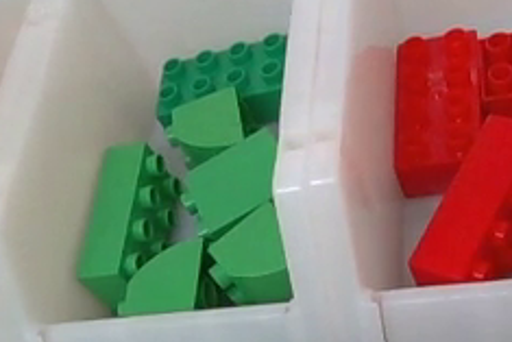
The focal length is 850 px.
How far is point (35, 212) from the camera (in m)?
0.308
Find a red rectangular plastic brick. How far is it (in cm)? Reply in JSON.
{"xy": [504, 179], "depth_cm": 27.4}
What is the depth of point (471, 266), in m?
0.264
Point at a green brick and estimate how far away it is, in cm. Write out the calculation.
Pixel: (136, 190)
Endpoints: (89, 217), (168, 235)
Apparent size = √((168 - 89)² + (235 - 217)²) = 81 px
Real size ≈ 3.2 cm
Depth = focal length × real size / apparent size = 850 × 3.2 / 81 = 33.6 cm
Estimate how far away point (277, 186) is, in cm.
24.9
